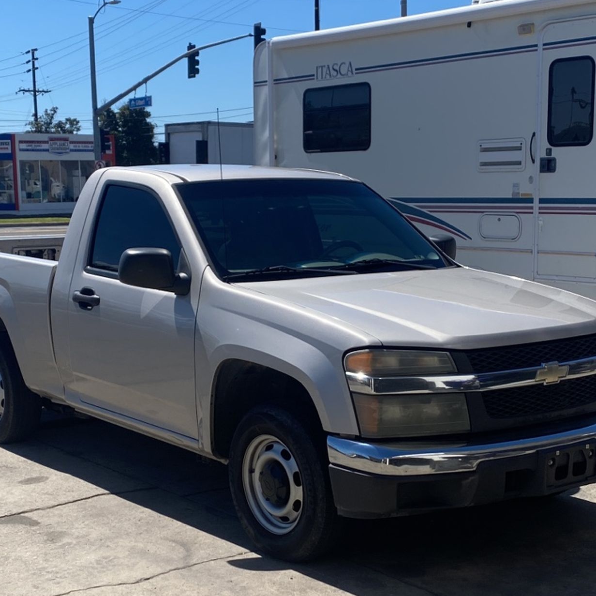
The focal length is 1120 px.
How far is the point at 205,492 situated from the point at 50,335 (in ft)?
4.47

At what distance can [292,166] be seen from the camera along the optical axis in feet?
42.8

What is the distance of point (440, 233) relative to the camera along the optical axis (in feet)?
36.3

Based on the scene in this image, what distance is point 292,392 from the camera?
5410 millimetres

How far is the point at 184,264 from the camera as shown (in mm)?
5857

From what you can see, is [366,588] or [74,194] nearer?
[366,588]

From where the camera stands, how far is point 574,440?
4979 millimetres

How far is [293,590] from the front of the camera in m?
4.90

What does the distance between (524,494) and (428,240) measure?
226 centimetres

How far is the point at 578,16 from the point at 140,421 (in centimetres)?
611

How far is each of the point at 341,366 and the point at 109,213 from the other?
2.34 m

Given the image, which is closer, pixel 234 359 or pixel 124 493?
pixel 234 359

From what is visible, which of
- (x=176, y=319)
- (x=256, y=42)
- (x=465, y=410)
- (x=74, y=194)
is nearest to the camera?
(x=465, y=410)

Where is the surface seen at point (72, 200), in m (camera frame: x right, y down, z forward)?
(-12.20, -5.26, 60.97)

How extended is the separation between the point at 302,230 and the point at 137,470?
1877 mm

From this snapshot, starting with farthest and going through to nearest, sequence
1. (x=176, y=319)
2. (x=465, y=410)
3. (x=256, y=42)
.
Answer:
(x=256, y=42)
(x=176, y=319)
(x=465, y=410)

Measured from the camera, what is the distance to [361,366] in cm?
477

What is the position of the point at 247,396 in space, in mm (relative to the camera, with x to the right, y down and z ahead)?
(-253, 493, 5611)

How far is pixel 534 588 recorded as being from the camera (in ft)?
16.2

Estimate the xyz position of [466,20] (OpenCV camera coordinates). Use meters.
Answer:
(1.61, -2.65, 10.89)

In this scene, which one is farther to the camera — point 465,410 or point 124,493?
point 124,493

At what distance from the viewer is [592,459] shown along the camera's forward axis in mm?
5042

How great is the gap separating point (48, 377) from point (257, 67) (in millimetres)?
7066
